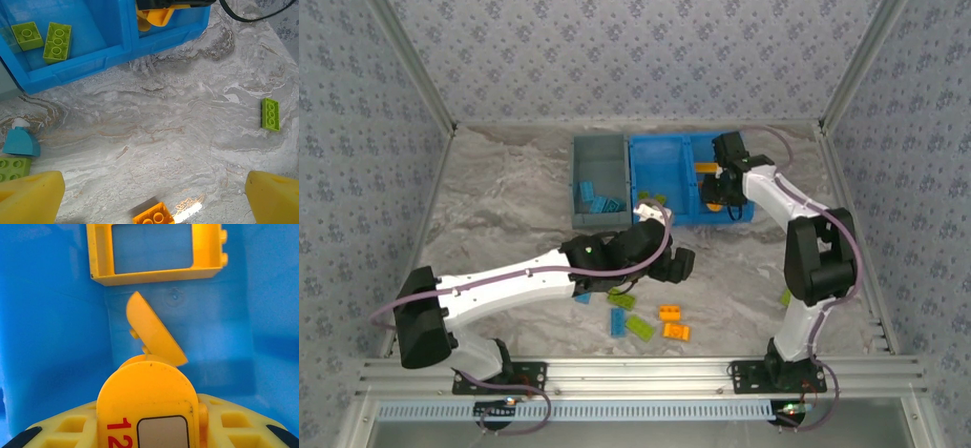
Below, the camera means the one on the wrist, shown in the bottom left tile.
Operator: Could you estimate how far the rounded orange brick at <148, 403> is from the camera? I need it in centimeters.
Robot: 6.4 cm, roughly.
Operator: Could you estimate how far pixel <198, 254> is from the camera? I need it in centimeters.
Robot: 15.2 cm, roughly.
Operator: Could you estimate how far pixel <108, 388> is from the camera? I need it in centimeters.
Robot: 6.4 cm, roughly.
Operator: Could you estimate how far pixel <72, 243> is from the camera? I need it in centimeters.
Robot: 12.0 cm, roughly.
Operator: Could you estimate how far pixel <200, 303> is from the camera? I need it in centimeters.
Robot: 15.9 cm, roughly.
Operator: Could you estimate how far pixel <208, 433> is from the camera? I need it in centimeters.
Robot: 6.2 cm, roughly.
